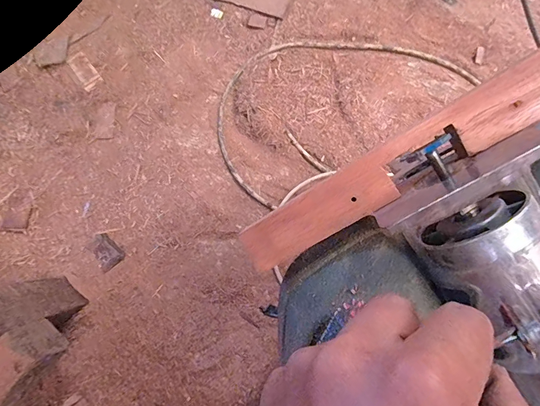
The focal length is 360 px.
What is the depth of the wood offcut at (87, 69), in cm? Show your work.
Edges: (74, 54), (95, 87)
Physical size ≈ 7.4 cm
Size in the image = sqrt((95 - 74)^2 + (87 - 54)^2) = 39 px
Depth = focal length * physical size / size in the image = 360 * 7.4 / 39 = 68.3 cm
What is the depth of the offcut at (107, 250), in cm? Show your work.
Edges: (95, 235), (118, 264)
Physical size ≈ 5.8 cm
Size in the image = sqrt((118 - 95)^2 + (264 - 235)^2) = 37 px
Depth = focal length * physical size / size in the image = 360 * 5.8 / 37 = 56.4 cm
